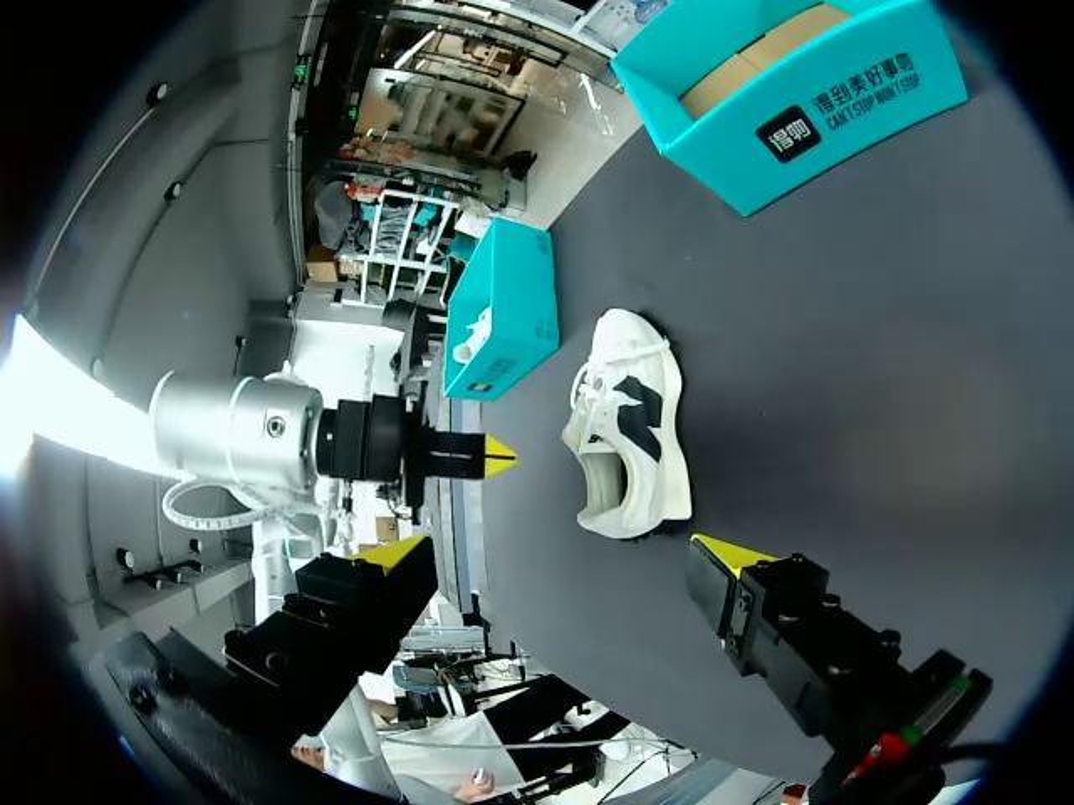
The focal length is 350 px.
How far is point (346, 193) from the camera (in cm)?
237.4
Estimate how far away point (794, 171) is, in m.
0.235
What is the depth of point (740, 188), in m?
0.276
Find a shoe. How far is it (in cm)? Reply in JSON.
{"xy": [628, 438], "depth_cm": 36.4}
